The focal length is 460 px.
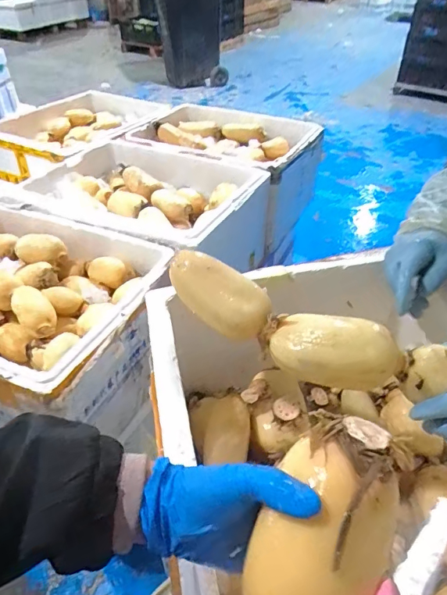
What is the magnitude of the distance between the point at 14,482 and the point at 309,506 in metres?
0.184

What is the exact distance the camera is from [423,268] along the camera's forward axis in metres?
0.643

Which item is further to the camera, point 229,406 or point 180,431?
point 229,406

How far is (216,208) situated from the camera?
1.187 metres

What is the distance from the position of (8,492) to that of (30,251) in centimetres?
91.4

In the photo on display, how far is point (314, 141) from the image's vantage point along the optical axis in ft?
4.921

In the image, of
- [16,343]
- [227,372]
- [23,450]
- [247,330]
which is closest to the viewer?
[23,450]

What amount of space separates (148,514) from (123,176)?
126.2cm

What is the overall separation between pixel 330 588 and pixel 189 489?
4.16 inches

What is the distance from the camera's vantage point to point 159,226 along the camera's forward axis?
1118 millimetres

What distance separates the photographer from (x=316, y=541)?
26.7 centimetres

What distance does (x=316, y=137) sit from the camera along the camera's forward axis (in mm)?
1533

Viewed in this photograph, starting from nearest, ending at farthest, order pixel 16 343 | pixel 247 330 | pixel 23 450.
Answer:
pixel 23 450, pixel 247 330, pixel 16 343

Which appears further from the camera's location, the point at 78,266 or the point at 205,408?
the point at 78,266

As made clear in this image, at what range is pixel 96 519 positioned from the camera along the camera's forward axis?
0.976ft

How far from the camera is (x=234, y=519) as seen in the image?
30.5cm

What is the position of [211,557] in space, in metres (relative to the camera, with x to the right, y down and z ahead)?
(-0.008, 0.181, 0.318)

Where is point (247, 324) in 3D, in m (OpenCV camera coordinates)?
(0.028, 0.032, 0.538)

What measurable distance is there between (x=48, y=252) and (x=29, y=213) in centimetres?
18.8

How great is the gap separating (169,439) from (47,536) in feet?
0.670

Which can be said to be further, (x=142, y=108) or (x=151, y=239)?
(x=142, y=108)

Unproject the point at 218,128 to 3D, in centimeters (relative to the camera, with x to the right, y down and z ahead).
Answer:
(-1.9, -62.6, 169.3)

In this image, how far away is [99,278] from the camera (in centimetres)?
111.3
